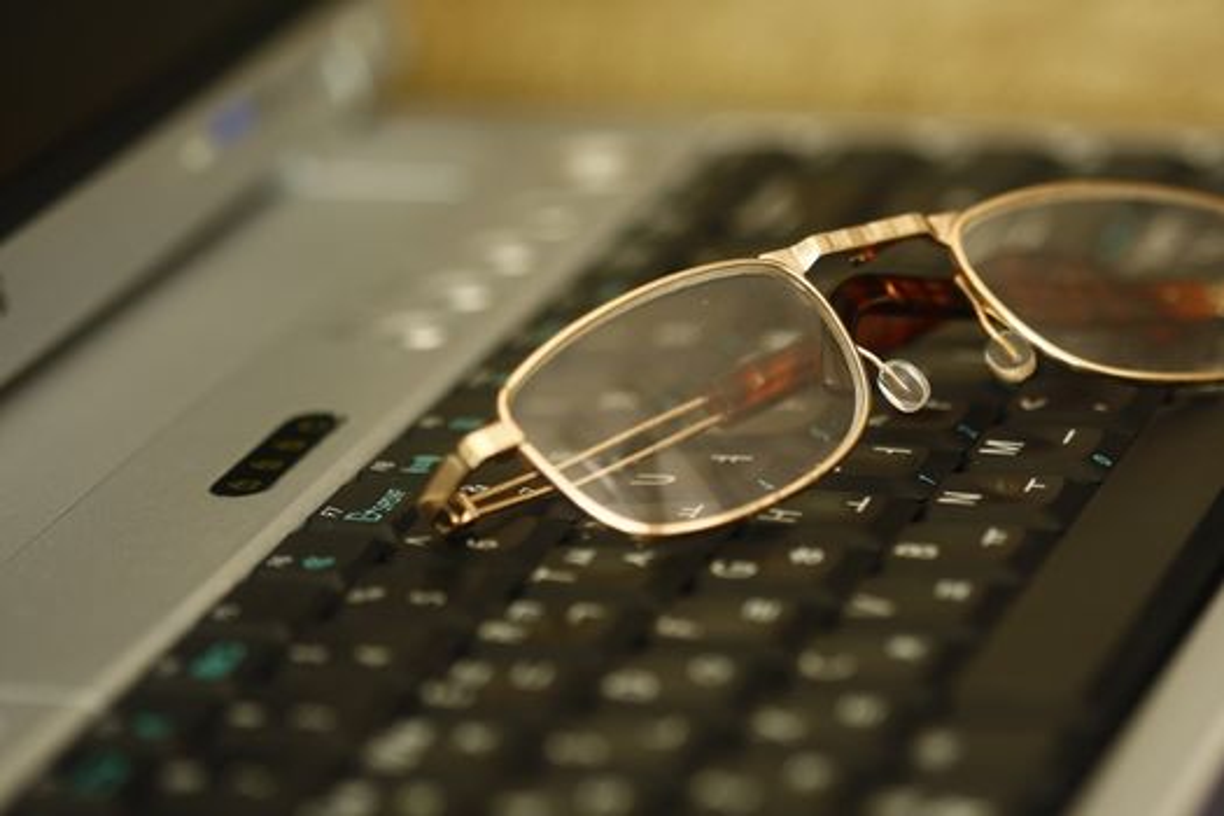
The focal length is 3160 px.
Input: depth of the eyeglass lens seen at (695, 395)
In mm, please. Just the number.
Output: 421
